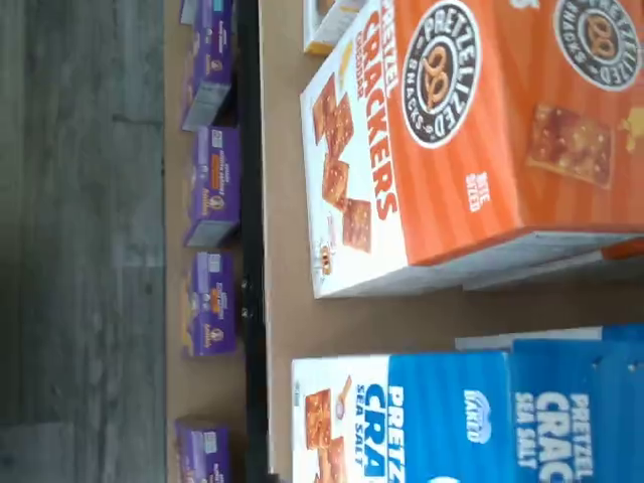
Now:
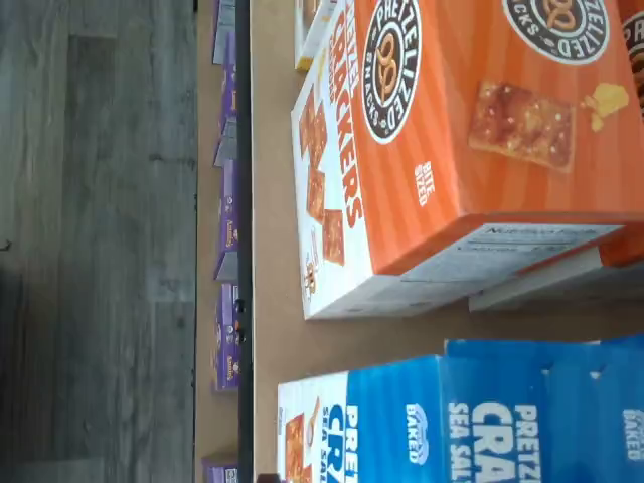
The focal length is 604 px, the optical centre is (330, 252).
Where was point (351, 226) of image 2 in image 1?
[382, 218]
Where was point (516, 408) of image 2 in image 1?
[572, 397]
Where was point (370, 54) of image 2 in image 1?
[414, 61]
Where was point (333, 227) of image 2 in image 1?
[358, 217]
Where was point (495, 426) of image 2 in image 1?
[555, 412]
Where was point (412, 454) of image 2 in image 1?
[471, 434]
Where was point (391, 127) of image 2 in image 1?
[439, 134]
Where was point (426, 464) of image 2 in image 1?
[488, 443]
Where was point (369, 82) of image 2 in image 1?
[412, 87]
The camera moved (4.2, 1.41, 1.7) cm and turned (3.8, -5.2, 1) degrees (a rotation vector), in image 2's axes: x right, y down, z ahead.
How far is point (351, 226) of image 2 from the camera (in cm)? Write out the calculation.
Same point in image 1: (382, 218)
Lens distortion: small
Corrected for the turn = (382, 218) rotated by (-3.8, 5.2, -1) degrees = (437, 257)
Shift in x = 437 - 351 = 86 px
Pixels from centre = 437 - 330 = 107 px
Depth = (focal length * move right - pixels from centre * move ahead) / shift = (604 * 4.2 - 107 * 1.7) / 86 = (2536.8 - 181.9) / 86 = 2354.9 / 86 = 27.4 cm
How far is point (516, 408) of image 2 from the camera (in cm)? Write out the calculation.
Same point in image 1: (572, 397)
Lens distortion: small
Corrected for the turn = (572, 397) rotated by (-3.8, 5.2, -1) degrees = (647, 442)
Shift in x = 647 - 516 = 131 px
Pixels from centre = 647 - 330 = 317 px
Depth = (focal length * move right - pixels from centre * move ahead) / shift = (604 * 4.2 - 317 * 1.7) / 131 = (2536.8 - 538.9) / 131 = 1997.9 / 131 = 15.3 cm
